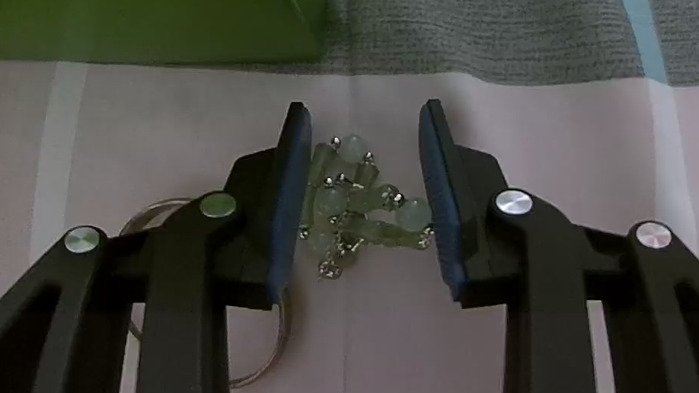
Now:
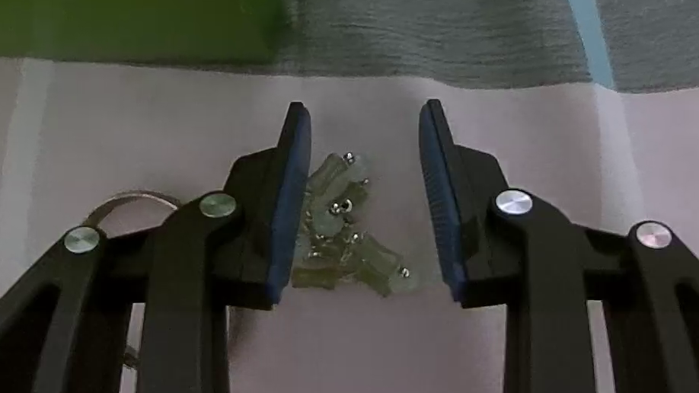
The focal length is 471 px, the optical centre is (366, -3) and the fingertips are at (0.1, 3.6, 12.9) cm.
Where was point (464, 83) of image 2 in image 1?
[514, 80]
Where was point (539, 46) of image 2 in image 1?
[593, 41]
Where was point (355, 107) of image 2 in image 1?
[402, 105]
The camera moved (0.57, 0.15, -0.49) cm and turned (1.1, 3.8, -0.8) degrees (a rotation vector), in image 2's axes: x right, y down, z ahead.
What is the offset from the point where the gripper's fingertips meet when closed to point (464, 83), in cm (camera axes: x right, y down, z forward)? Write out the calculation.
Match in image 1: (514, 80)
Lens distortion: too large to triangulate
Depth ≈ 14.0 cm
Right of the camera = (x - centre x) · depth / focal length = (464 - 366) · 14.0 / 471 = 2.9 cm
Down from the camera = (y - centre y) · depth / focal length = (83 - (-3)) · 14.0 / 471 = 2.6 cm
From the fingertips = (right, down, depth) - fingertips = (2.9, 2.6, 14.0) - (0.1, 3.6, 12.9) = (2.8, -1.0, 1.1) cm
Between the fingers? maybe
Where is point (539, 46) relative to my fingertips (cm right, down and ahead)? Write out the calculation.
Match in image 1: (593, 41)
Lens distortion: too large to triangulate
Depth ≈ 14.4 cm
Right of the camera ≈ 5.6 cm
Down from the camera ≈ 1.6 cm
From the fingertips = (right, down, depth) - fingertips = (5.6, 1.6, 14.4) - (0.1, 3.6, 12.9) = (5.5, -2.0, 1.5) cm
Between the fingers? no
